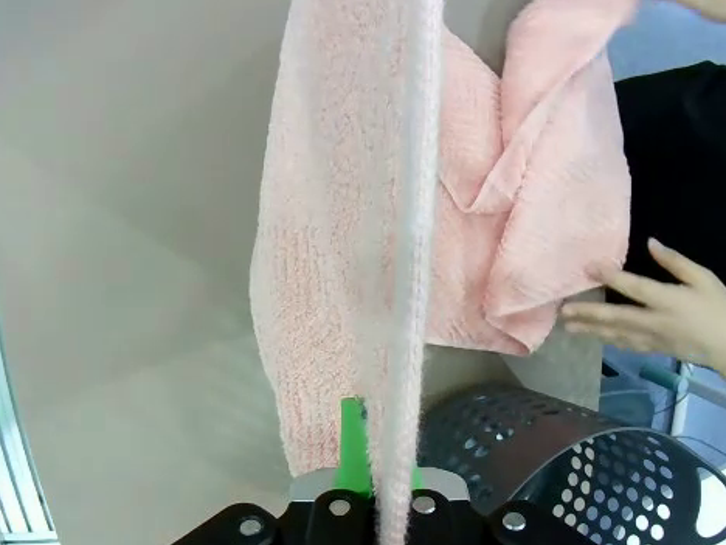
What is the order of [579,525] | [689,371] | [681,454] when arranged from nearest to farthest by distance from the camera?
[681,454] < [579,525] < [689,371]

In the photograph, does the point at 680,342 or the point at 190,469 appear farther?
the point at 190,469

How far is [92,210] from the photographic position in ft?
1.394

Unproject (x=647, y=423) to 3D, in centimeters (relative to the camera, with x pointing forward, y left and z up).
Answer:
(126.5, -72.4, -37.6)

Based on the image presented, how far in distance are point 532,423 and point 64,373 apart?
0.395 m

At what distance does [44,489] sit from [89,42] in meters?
0.404

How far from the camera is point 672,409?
1813 millimetres

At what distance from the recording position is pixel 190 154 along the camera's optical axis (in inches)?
17.38

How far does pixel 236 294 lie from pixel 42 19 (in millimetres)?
296

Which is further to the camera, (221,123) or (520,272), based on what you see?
(520,272)

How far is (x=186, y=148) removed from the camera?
0.440 meters

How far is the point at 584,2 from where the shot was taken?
0.448m

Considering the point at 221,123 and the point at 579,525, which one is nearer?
the point at 221,123

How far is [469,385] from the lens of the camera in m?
0.547

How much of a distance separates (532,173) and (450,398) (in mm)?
231

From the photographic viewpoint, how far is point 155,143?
17.02 inches

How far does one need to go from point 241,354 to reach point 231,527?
1.271 ft

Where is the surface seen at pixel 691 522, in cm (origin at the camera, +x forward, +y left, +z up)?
(39.9, -28.9, -21.6)

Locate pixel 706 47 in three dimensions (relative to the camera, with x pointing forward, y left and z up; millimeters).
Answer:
(1672, -1255, 834)

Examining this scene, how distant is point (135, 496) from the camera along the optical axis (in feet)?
1.536

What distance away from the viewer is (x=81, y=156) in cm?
41.5

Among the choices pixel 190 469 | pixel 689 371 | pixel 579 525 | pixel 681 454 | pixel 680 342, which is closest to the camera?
pixel 681 454

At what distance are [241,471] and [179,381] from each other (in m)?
0.106
